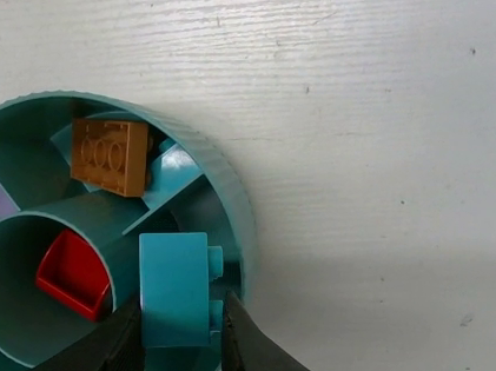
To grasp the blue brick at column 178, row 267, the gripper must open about 2 cm.
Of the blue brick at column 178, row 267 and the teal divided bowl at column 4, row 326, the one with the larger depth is the teal divided bowl.
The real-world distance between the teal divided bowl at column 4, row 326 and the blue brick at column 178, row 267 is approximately 9 cm.
